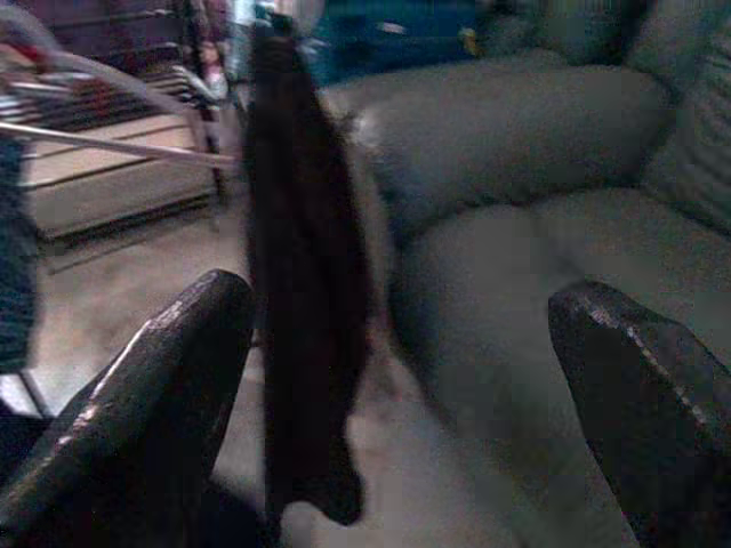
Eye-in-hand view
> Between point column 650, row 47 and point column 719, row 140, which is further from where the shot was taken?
point column 650, row 47
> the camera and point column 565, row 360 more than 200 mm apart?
No
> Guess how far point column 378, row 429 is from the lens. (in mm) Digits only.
814
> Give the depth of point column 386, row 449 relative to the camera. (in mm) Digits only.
811
